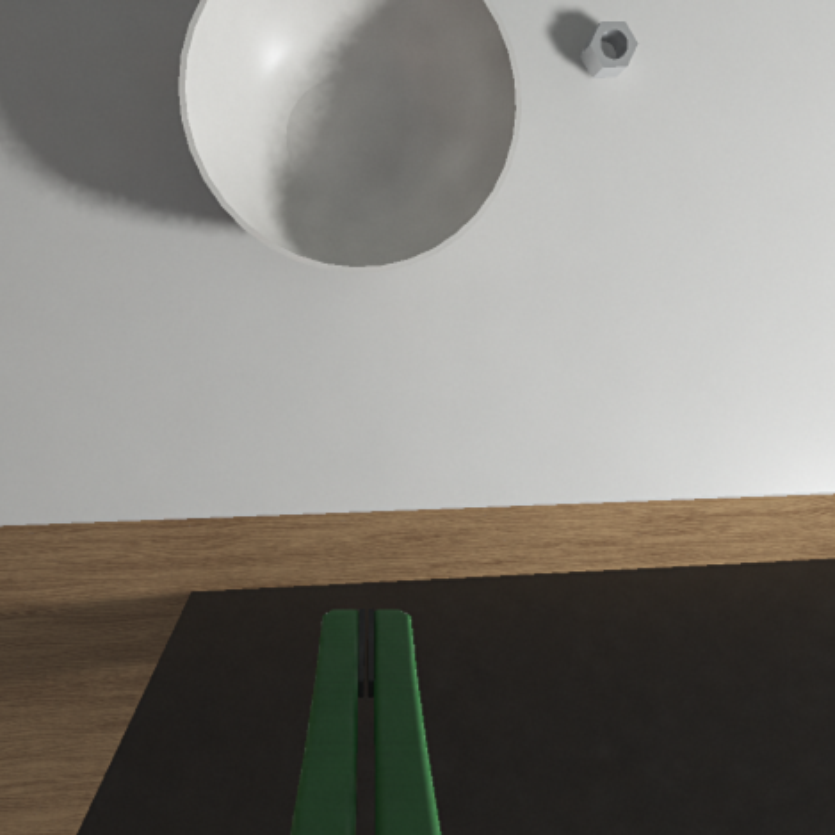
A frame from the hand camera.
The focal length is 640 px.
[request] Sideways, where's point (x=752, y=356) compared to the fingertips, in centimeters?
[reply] To line the gripper up with point (x=752, y=356), it needs to move 24.6 centimeters to the right.
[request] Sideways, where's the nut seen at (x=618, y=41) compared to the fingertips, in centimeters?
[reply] To line the gripper up with the nut seen at (x=618, y=41), it needs to move 14.8 centimeters to the right.
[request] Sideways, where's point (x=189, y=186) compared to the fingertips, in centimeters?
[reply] To line the gripper up with point (x=189, y=186), it needs to move 10.1 centimeters to the left.
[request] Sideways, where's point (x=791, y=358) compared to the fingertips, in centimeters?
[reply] To line the gripper up with point (x=791, y=358), it needs to move 27.4 centimeters to the right.
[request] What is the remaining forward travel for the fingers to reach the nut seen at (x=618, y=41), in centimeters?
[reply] Moving straight along its axis, the tool tip reaches the level of the nut seen at (x=618, y=41) after 36.5 centimeters.
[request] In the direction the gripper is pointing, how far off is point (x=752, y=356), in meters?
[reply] Only counting the approach direction, point (x=752, y=356) is forward of the fingertip plane by 0.279 meters.
